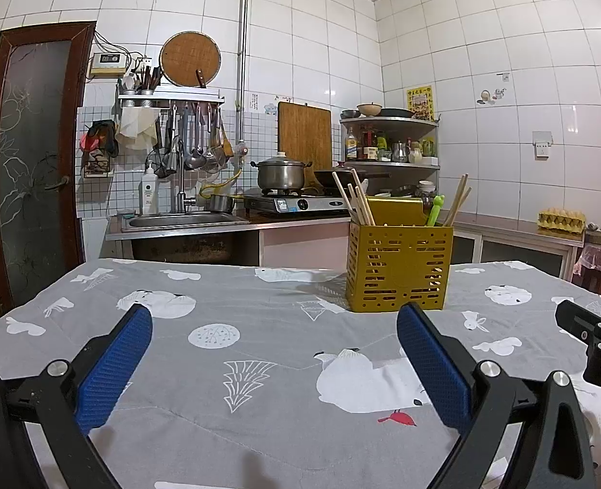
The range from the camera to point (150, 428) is 7.1 inches.
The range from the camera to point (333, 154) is 83.0 inches.
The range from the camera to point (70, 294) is 14.5 inches.
